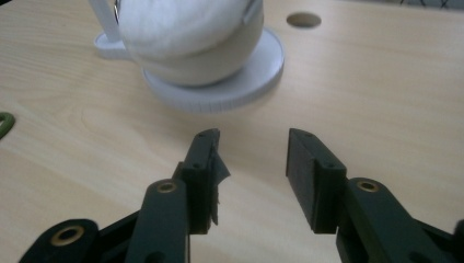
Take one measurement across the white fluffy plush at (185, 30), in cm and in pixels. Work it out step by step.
Real size ≈ 9.1 cm
Edge pixels: (119, 30), (234, 30)
Size in pixels = 234 - 119 = 115 px
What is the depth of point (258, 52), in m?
0.273
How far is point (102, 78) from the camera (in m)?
0.288
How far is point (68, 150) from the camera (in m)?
0.223
